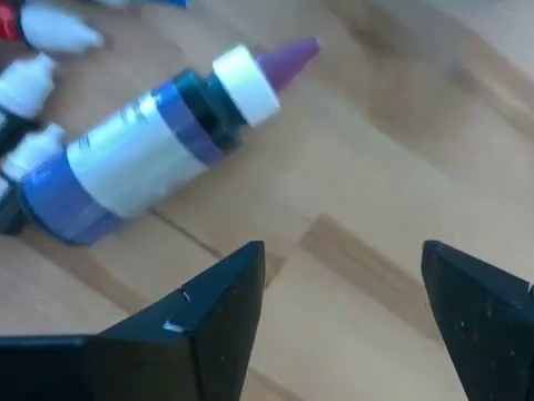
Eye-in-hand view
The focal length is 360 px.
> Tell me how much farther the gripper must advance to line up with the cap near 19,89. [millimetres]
51 mm
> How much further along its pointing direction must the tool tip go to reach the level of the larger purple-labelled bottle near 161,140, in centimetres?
3.2 cm
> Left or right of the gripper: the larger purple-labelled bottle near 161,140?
Left
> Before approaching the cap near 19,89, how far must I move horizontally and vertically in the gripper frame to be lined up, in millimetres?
Left: 128 mm, then up: 46 mm
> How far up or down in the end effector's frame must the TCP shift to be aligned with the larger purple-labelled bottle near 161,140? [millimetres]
Up: 30 mm
